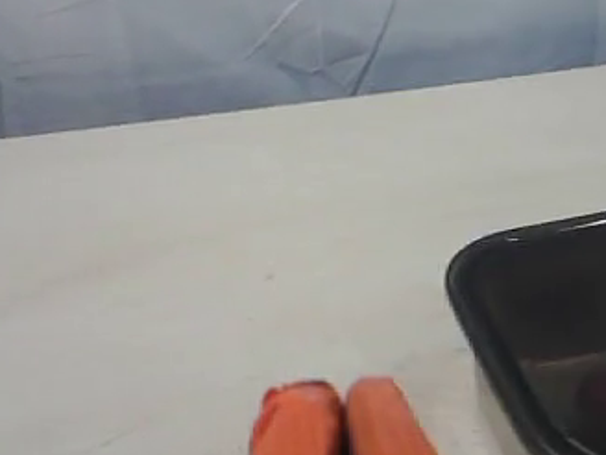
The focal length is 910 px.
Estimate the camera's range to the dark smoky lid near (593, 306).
37.8 cm
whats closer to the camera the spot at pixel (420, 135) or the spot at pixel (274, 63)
the spot at pixel (420, 135)
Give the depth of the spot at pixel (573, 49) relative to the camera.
79.9 cm
